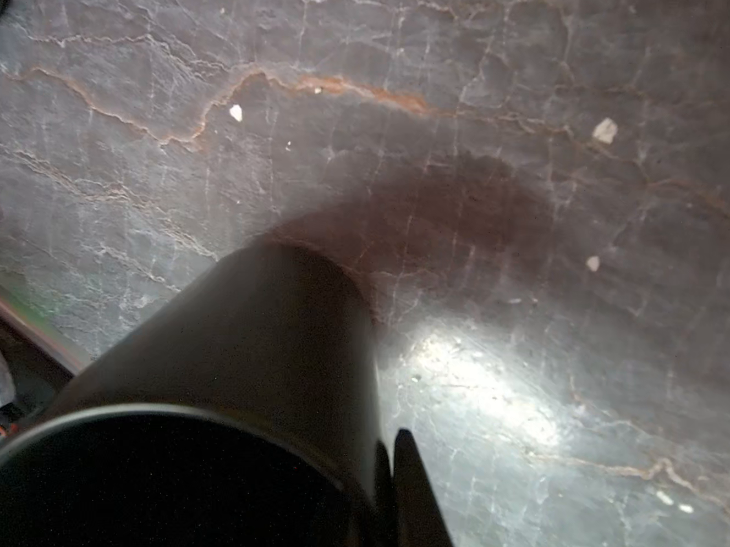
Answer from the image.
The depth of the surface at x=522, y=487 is 16.1cm.
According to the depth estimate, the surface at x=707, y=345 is 13.0cm from the camera.
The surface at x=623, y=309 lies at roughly 13.5cm from the camera.
